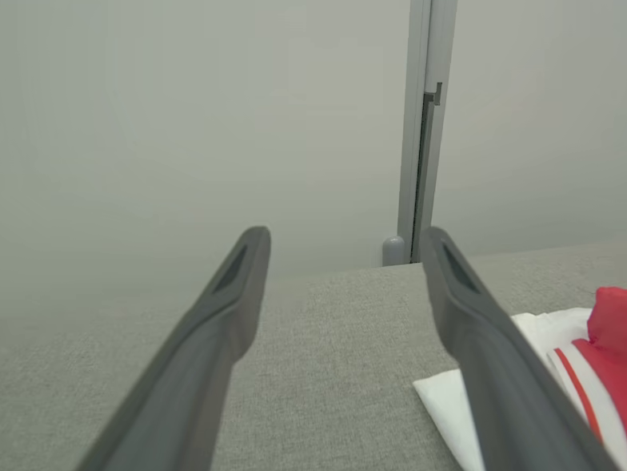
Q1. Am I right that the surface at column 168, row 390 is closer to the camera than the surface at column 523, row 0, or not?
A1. Yes

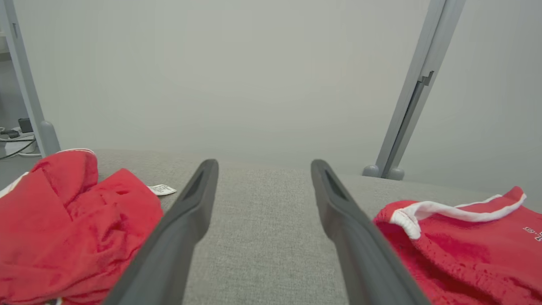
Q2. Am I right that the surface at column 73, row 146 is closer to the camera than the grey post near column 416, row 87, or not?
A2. No

